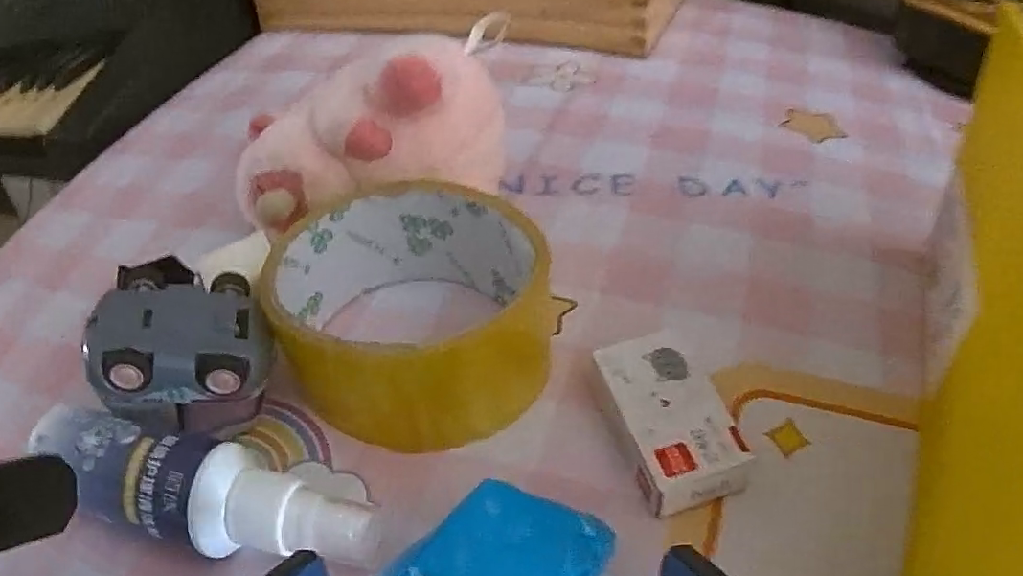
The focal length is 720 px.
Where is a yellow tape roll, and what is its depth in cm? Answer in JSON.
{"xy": [443, 395], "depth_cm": 20.1}
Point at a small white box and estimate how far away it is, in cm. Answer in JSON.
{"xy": [667, 412], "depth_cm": 19.9}
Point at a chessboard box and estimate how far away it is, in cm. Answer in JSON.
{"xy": [619, 18], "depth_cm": 36.1}
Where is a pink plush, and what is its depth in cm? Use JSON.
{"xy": [417, 109], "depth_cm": 23.3}
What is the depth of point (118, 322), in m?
0.193
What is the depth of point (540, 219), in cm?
28.3
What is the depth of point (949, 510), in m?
0.151
